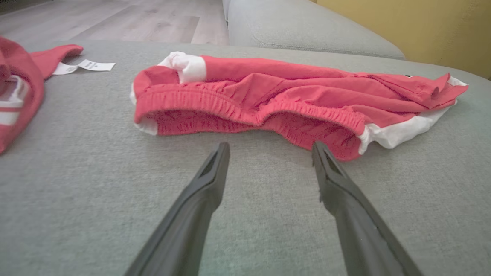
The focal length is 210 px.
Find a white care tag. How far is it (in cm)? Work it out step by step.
Pixel: (94, 66)
Endpoints: (79, 64), (111, 68)
Size in the image = √((111 - 79)² + (68 - 64)²) = 32 px
True size ≈ 3.6 cm
Distance = focal length · true size / size in the image = 210 · 3.6 / 32 = 23.6 cm
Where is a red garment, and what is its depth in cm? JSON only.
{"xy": [355, 117], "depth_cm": 15.7}
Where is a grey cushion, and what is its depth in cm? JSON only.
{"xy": [276, 20], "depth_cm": 69.1}
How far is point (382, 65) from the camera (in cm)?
40.1
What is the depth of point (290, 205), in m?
0.147
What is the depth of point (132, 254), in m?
0.112
